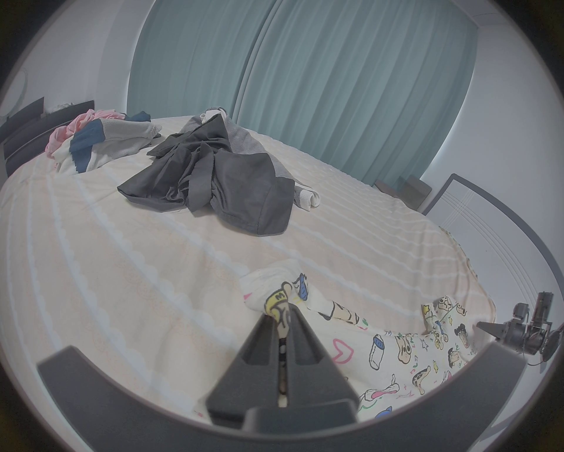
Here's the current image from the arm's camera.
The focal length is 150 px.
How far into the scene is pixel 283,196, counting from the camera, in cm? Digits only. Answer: 28.4
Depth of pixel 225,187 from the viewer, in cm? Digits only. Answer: 21.3
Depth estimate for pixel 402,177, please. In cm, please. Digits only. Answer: 117.4
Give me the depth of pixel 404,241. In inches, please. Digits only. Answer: 17.6
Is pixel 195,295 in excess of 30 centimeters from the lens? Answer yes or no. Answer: no
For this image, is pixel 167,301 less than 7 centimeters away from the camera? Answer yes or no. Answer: no
